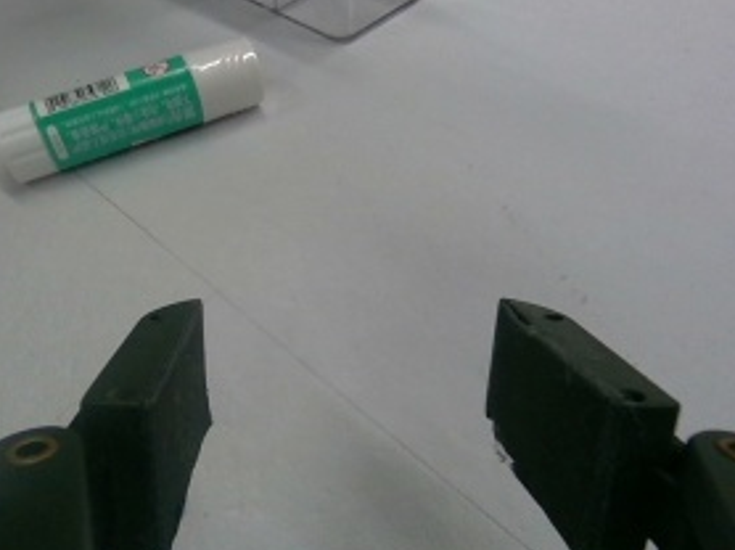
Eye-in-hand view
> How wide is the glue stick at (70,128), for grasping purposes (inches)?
Somewhere near 0.9 in.
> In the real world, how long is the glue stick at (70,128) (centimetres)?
It comes to about 9.5 cm.
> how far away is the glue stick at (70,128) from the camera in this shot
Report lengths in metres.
0.198 m from the camera.
